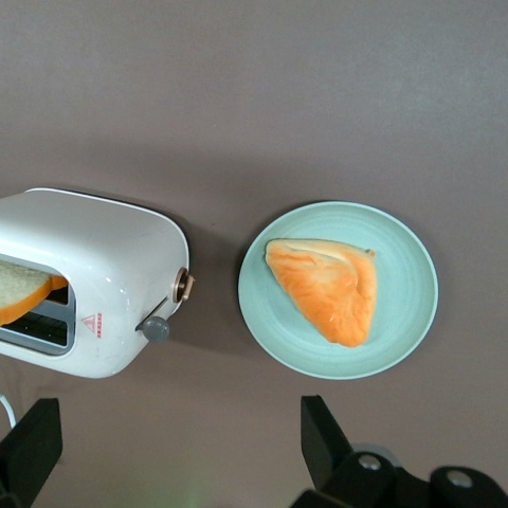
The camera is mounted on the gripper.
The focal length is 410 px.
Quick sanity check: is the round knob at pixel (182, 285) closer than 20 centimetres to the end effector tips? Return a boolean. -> False
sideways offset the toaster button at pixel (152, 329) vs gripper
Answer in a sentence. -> The lateral move that lines the hand up with the toaster button at pixel (152, 329) is 3.9 centimetres left.
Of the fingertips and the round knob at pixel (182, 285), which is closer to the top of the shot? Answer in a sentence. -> The round knob at pixel (182, 285) is closer to the top edge than the fingertips.
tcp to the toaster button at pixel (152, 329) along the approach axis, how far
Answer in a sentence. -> Depth-wise, along the approach, the toaster button at pixel (152, 329) lies in front of the fingers by 18.6 centimetres.
